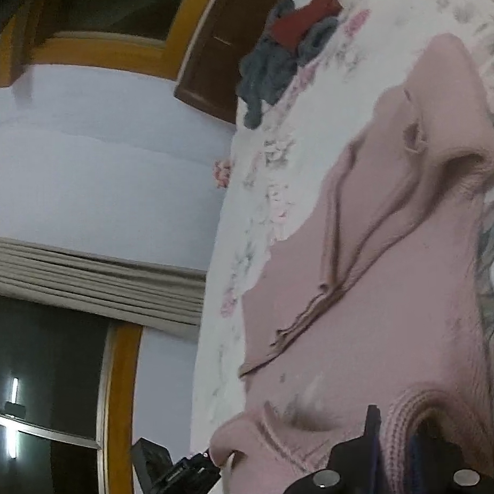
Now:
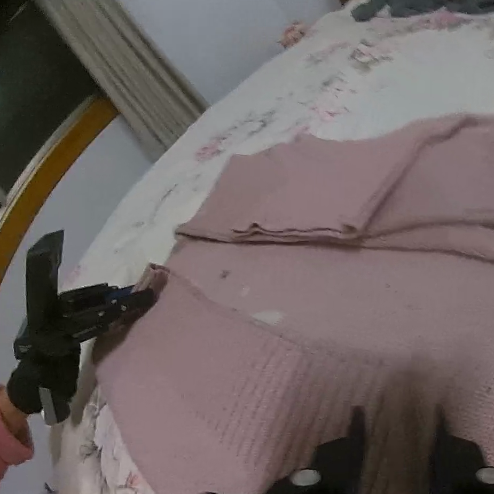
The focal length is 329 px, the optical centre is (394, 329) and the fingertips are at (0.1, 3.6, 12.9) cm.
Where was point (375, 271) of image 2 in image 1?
[356, 301]
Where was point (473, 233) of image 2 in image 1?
[386, 225]
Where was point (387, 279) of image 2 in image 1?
[361, 300]
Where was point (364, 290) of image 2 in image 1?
[353, 319]
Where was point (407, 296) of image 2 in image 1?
[375, 301]
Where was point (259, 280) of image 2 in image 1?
[302, 364]
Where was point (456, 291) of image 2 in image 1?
[396, 272]
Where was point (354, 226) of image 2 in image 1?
[324, 283]
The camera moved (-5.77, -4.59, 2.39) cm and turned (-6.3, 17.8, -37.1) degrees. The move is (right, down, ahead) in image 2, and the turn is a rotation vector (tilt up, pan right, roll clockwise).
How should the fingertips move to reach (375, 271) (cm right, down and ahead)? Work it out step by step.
Same point in image 1: (356, 301)
Lens distortion: small
With the camera's turn undone = (356, 301) rotated by (6.3, -17.8, 37.1) degrees = (291, 210)
Disparity in x = 291 - 375 = -84 px
Pixels from centre = 291 - 394 = -103 px
Depth = (focal length × move right - pixels from centre × move ahead) / disparity = (329 × (-5.77) - (-103) × 2.39) / (-84) = (-1898.33 - (-246.17)) / (-84) = -1652.16 / (-84) = 19.7 cm
Right of the camera = (x - centre x) × depth / focal length = (375 - 394) × 19.7 / 329 = -1.1 cm
Down from the camera = (y - centre y) × depth / focal length = (271 - 329) × 19.7 / 329 = -3.5 cm
From the fingertips = (right, down, depth) - fingertips = (-1.1, -3.5, 19.7) - (0.1, 3.6, 12.9) = (-1.2, -7.1, 6.8) cm
Between the fingers? no
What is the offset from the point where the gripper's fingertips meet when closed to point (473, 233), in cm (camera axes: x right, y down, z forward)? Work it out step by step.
Same point in image 1: (386, 225)
Lens distortion: small
With the camera's turn undone = (386, 225) rotated by (6.3, -17.8, 37.1) degrees = (367, 167)
Disparity in x = 367 - 473 = -106 px
Pixels from centre = 367 - 394 = -27 px
Depth = (focal length × move right - pixels from centre × move ahead) / disparity = (329 × (-5.77) - (-27) × 2.39) / (-106) = (-1898.33 - (-64.53)) / (-106) = -1833.8 / (-106) = 17.3 cm
Right of the camera ≈ 4.4 cm
Down from the camera ≈ -5.3 cm
From the fingertips = (right, down, depth) - fingertips = (4.4, -5.3, 17.3) - (0.1, 3.6, 12.9) = (4.3, -8.9, 4.4) cm
Between the fingers? no
